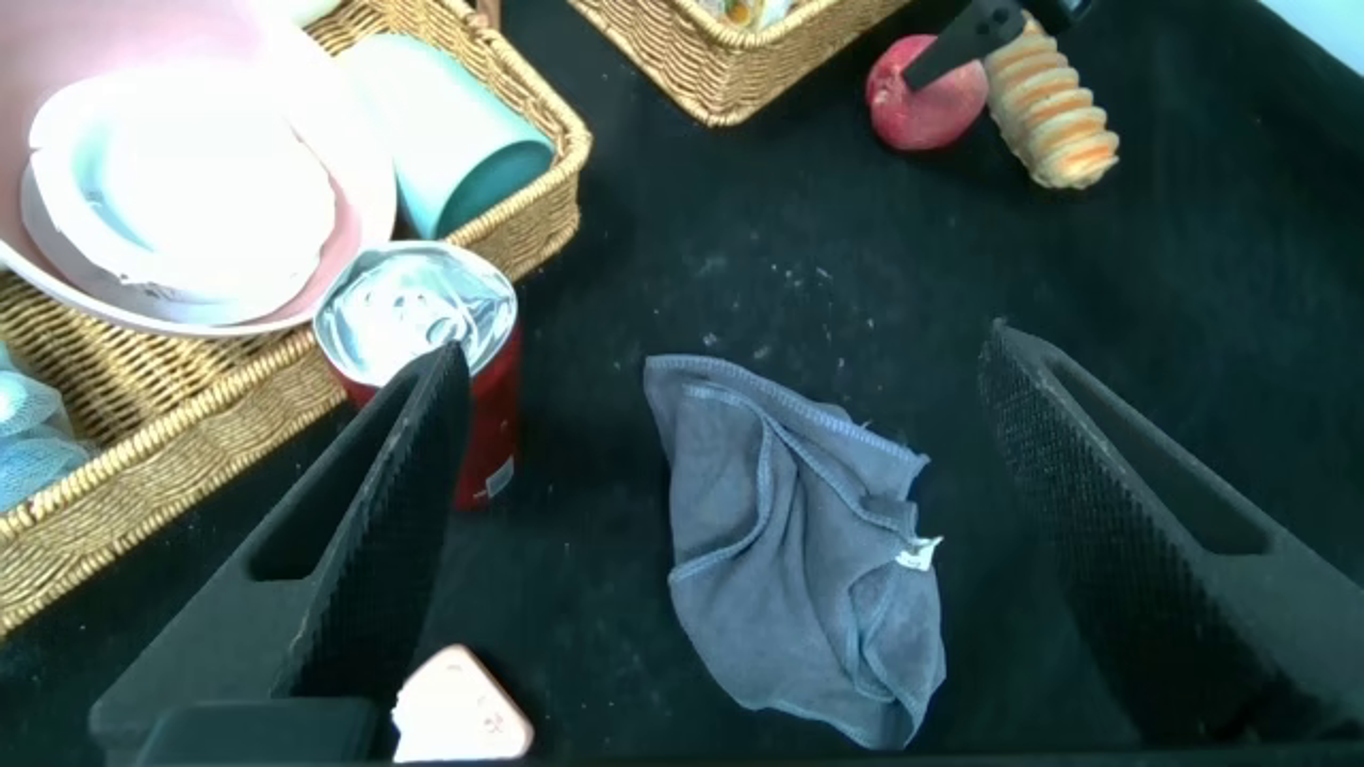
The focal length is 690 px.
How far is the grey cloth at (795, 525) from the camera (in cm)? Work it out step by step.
Physical size ≈ 15.4 cm
Edge pixels: (781, 388), (815, 719)
Size in pixels = √((815 − 781)² + (719 − 388)²) = 333 px
Depth = focal length × physical size / size in pixels = 690 × 15.4 / 333 = 31.9 cm
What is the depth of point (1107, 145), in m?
0.453
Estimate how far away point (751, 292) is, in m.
0.400
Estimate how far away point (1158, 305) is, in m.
0.455
